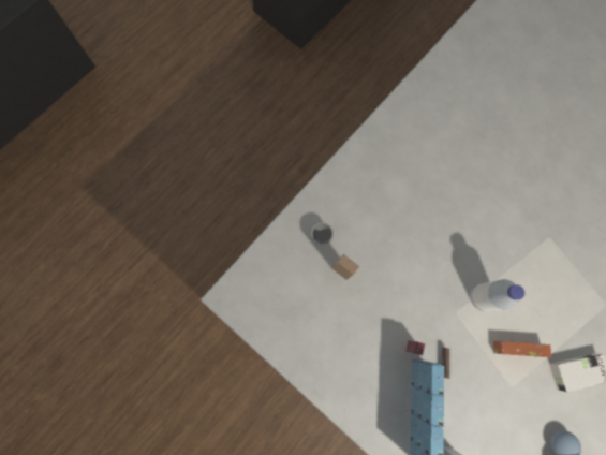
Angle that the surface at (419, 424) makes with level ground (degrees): 90°
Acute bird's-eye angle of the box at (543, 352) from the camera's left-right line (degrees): 4°
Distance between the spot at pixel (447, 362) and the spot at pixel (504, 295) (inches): 7.8 inches
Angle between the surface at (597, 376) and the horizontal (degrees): 0°
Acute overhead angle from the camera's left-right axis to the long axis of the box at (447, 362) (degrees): 85°
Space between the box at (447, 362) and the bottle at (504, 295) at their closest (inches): 4.6 inches
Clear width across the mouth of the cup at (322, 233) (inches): 1.8 inches
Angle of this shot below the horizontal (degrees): 78°
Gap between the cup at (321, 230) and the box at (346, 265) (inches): 1.7 inches
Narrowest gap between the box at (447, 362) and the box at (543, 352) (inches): 4.3 inches
